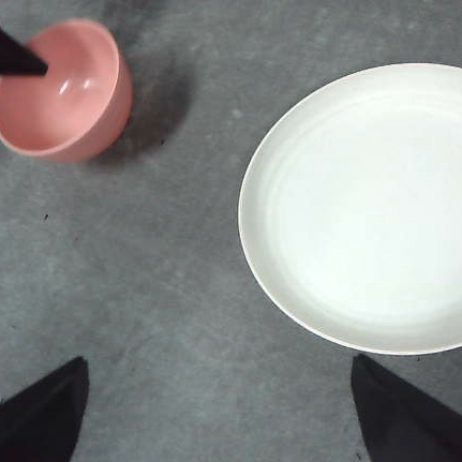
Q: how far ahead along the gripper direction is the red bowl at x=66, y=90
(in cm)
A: 36.2 cm
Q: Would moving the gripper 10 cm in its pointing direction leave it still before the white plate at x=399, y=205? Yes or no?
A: yes
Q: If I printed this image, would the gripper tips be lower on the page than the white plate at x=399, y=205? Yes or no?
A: yes
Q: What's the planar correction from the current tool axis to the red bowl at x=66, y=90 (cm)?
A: left: 13.9 cm, up: 5.3 cm
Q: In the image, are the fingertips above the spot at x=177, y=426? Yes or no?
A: yes
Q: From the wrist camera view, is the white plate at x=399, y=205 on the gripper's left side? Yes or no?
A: no
